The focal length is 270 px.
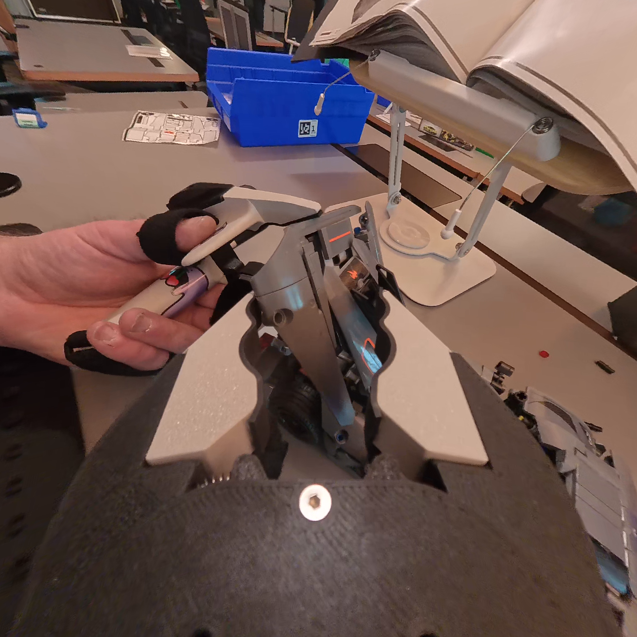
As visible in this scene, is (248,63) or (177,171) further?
(248,63)

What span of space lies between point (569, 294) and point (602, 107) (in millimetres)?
281

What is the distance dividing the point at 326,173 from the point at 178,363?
498mm

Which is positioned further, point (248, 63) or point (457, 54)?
point (248, 63)

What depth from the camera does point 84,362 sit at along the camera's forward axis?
0.152m

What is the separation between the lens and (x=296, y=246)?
0.115 metres

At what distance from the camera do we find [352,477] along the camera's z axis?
197 millimetres

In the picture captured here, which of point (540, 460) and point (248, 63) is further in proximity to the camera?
point (248, 63)

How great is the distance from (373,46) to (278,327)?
0.344m

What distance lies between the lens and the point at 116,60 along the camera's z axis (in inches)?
57.50

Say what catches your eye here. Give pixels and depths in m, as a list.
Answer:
- blue bin (289, 103): 0.480 m
- lego assembly (324, 310): 0.123 m
- desk (86, 172): 0.394 m

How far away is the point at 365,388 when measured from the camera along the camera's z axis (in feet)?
0.465

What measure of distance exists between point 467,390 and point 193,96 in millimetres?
1991

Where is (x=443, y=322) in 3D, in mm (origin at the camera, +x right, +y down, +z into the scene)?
(142, 5, 304)

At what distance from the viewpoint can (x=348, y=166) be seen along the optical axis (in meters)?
0.522

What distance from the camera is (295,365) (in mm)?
174

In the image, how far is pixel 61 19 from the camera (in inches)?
142.20

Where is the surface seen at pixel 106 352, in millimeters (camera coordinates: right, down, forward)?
(-116, 19, 146)
